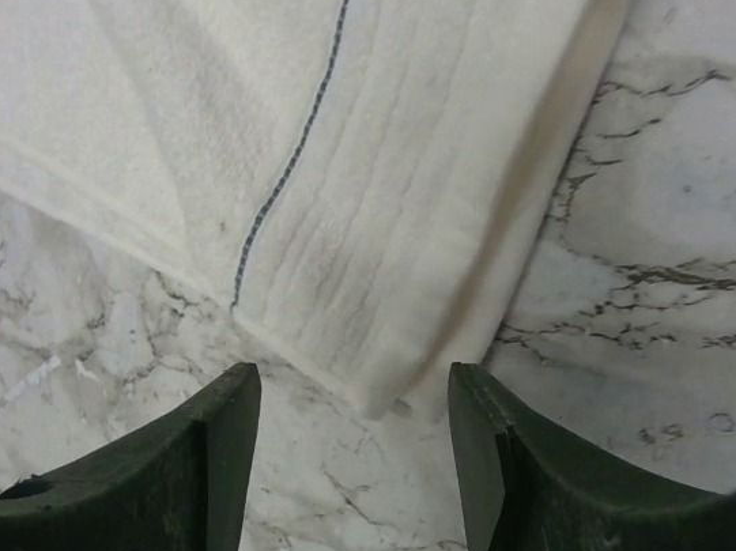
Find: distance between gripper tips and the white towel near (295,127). 9.3 centimeters from the fingertips.
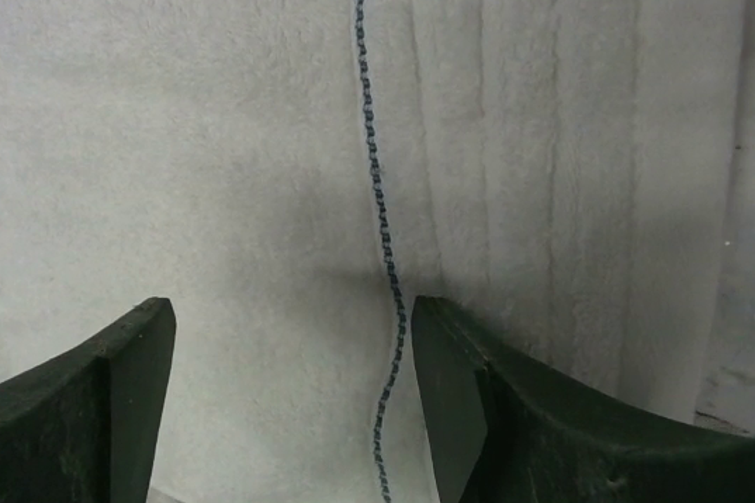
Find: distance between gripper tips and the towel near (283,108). 5.1 centimeters from the fingertips.
